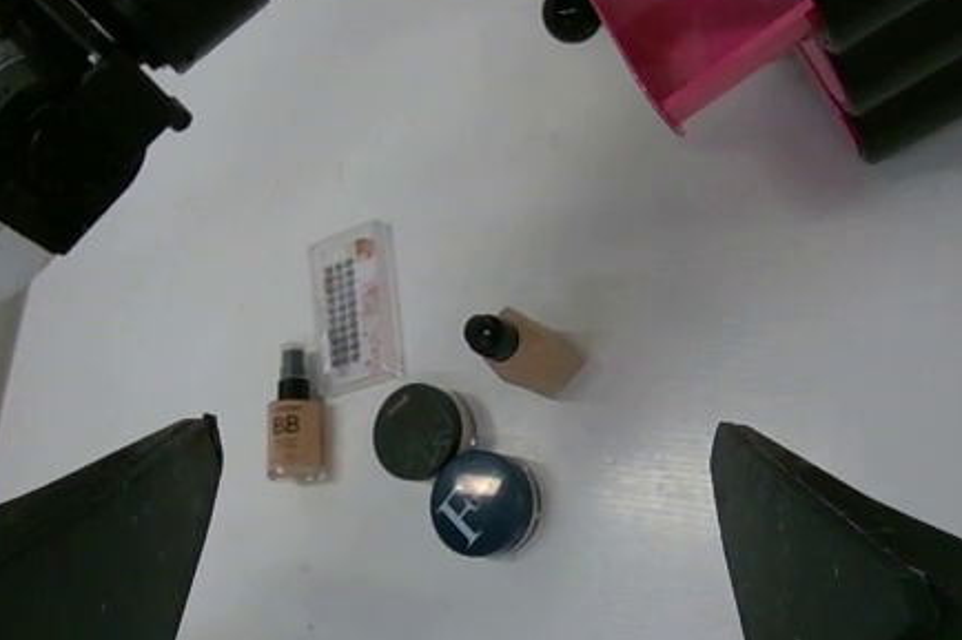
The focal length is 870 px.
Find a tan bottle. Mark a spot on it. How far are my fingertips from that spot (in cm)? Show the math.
Where the fingertips would meet: pixel (459, 444), depth ≈ 14.9 cm
Tan bottle: pixel (526, 351), depth ≈ 48.3 cm
Forward = object depth − fingertip depth = 48.3 − 14.9 = 33.4 cm
Right of the fingertips ≈ 2.4 cm
Down from the fingertips ≈ -0.9 cm
Total distance = √(forward² + right² + down²) = √(33.4² + 2.4² + (-0.9)²) = 33.5 cm
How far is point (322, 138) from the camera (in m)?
0.688
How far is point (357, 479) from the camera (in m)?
0.593
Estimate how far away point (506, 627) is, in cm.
51.6
